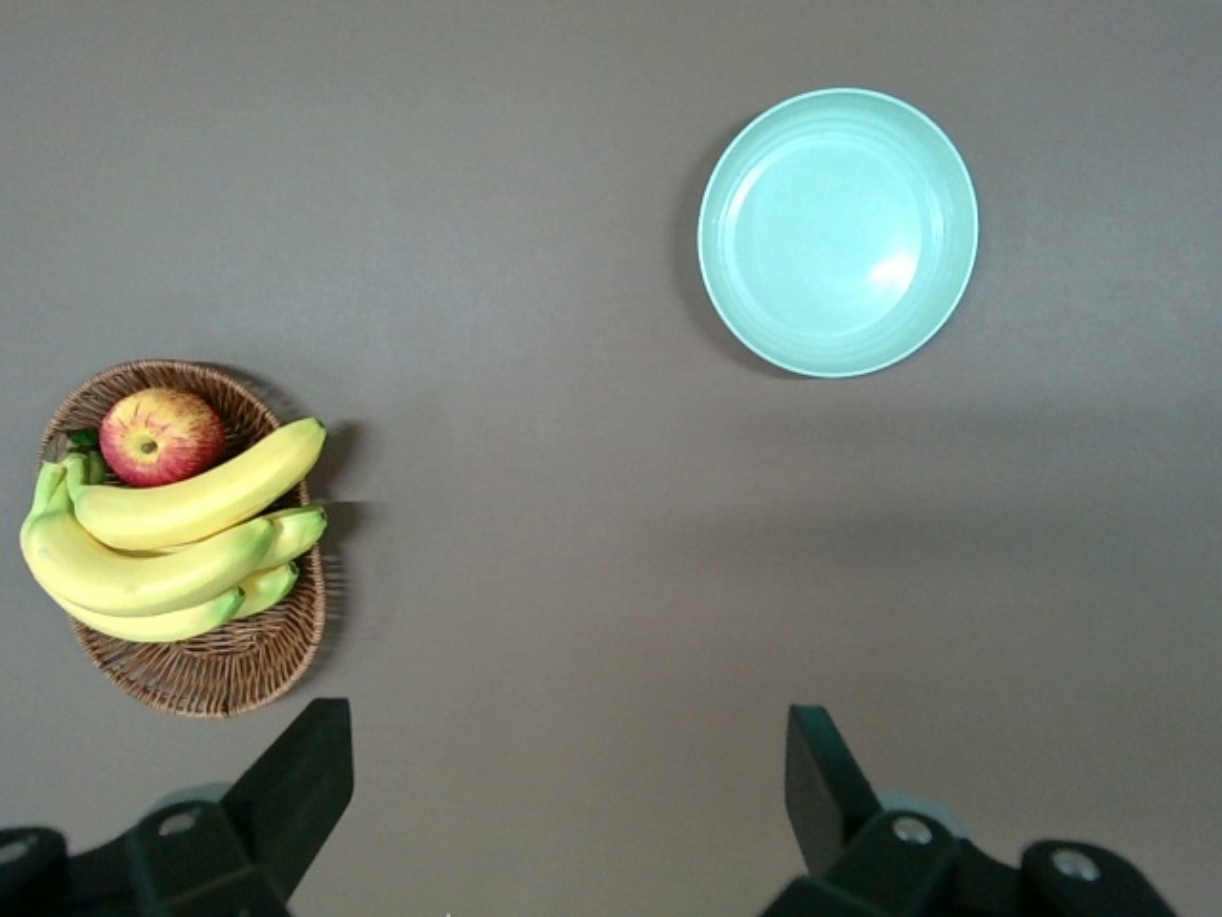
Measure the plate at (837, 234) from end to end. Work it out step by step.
True span ≈ 19.8 cm
Endpoints: (838, 88), (838, 375)
Span in pixels = 375 - 88 = 287 px
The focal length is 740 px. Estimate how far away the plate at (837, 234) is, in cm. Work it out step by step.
Depth = focal length · true span / span in pixels = 740 · 19.8 / 287 = 51.1 cm
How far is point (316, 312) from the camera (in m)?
0.56
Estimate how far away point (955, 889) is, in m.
0.10
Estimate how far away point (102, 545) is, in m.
0.51
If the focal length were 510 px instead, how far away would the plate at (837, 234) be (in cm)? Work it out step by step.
Depth = focal length · true span / span in pixels = 510 · 19.8 / 287 = 35.2 cm
